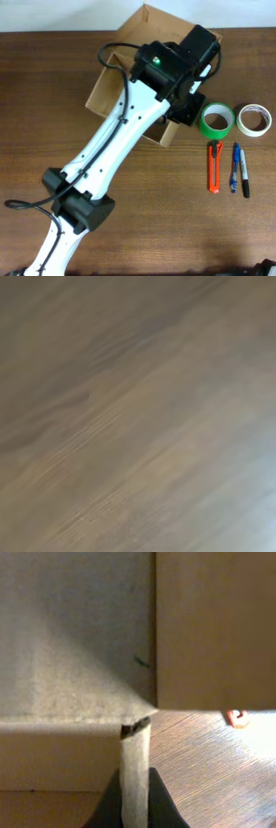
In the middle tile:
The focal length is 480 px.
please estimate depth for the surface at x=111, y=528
39.3 cm

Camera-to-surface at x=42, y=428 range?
39.6 cm

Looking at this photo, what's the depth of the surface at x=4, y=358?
39.9 cm

